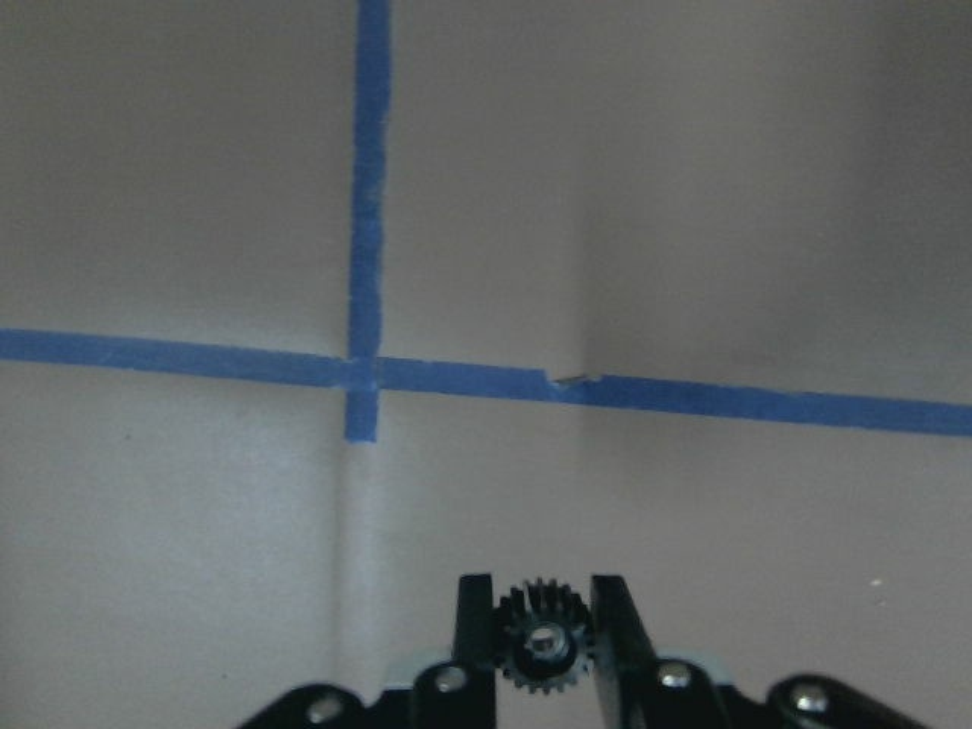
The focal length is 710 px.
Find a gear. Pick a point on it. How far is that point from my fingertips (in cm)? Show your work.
Where the fingertips would meet: at (541, 618), depth: about 16.0 cm
Gear: at (544, 626), depth: about 13.9 cm
Ahead = object depth - fingertip depth = 13.9 - 16.0 = -2.1 cm
Right of the fingertips: about -0.1 cm
Down from the fingertips: about -0.6 cm
Distance = sqrt(ahead^2 + right^2 + down^2) = sqrt((-2.1)^2 + (-0.1)^2 + (-0.6)^2) = 2.2 cm
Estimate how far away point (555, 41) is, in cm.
19.0
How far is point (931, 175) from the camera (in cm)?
19.5
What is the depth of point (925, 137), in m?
0.193
